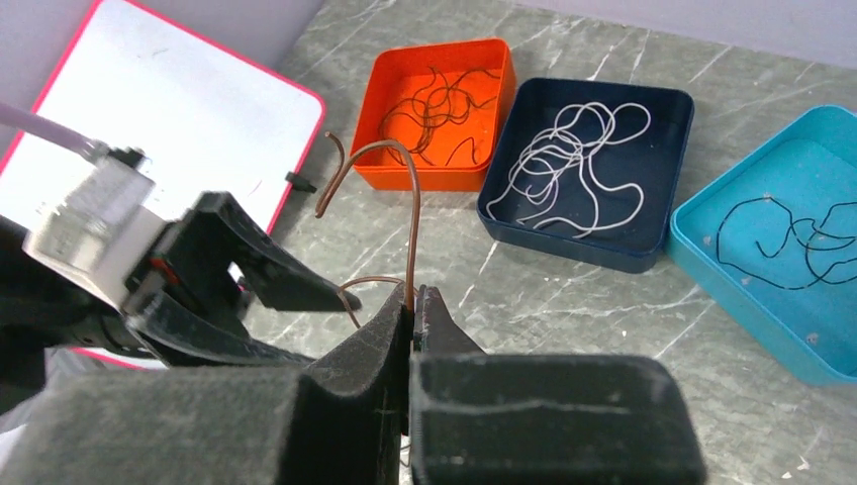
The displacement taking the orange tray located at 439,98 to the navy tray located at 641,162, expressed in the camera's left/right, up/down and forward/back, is 22 cm right, 11 cm down and 12 cm back.
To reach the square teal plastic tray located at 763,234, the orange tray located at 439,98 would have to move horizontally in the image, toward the right.
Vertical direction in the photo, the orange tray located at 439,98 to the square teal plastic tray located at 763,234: down.
